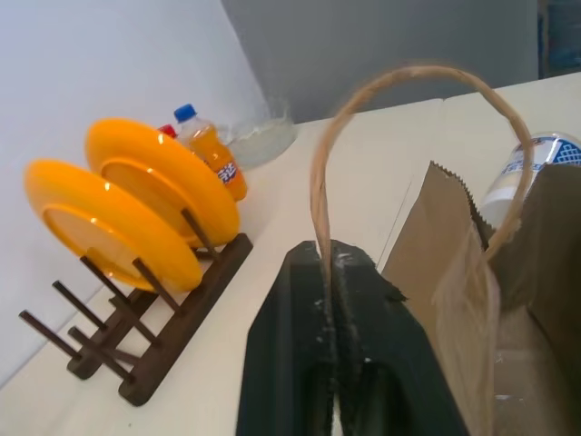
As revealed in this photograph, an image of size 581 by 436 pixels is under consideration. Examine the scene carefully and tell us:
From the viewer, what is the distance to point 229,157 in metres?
0.518

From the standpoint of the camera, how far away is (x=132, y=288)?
1.448 ft

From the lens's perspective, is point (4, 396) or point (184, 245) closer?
point (184, 245)

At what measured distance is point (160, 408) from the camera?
304 mm

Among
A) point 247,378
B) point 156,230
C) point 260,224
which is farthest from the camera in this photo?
point 260,224

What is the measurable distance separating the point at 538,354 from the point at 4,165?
0.550 m

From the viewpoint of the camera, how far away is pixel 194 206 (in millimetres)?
355

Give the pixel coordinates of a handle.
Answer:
(400, 74)

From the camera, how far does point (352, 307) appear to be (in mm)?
64

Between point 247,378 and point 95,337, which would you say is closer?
point 247,378

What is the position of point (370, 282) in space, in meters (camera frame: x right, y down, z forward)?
(0.016, 0.012, 0.071)

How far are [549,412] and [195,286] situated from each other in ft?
0.976

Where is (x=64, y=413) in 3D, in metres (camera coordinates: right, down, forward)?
(-0.222, 0.188, 0.345)

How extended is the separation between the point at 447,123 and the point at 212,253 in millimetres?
360

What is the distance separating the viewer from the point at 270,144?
61.9cm

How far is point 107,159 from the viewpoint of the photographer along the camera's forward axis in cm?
35.1

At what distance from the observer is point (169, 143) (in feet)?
1.040

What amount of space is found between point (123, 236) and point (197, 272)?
79 millimetres
